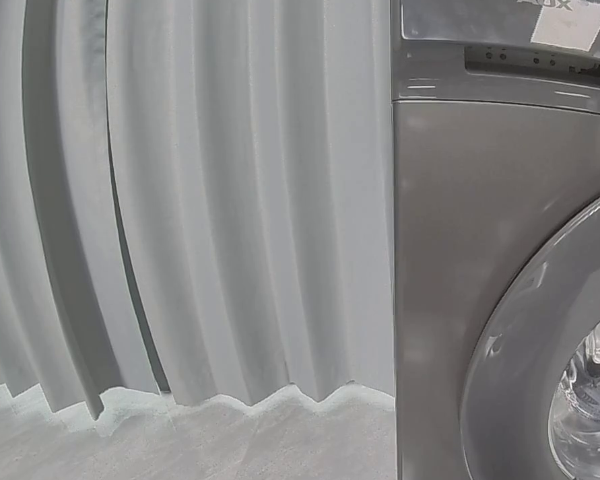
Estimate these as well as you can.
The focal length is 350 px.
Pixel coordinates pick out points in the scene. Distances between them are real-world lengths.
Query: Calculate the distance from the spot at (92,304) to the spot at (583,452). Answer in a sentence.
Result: The segment joining the spot at (92,304) and the spot at (583,452) has a length of 120.7cm.
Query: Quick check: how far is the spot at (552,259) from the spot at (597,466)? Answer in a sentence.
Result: Between the spot at (552,259) and the spot at (597,466), the distance is 29.6cm.
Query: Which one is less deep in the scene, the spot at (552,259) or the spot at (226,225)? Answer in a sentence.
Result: Out of the spot at (552,259) and the spot at (226,225), closest to the camera is the spot at (552,259).
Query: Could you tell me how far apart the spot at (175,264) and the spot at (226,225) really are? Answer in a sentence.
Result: Going straight from the spot at (175,264) to the spot at (226,225) covers 19.3cm.
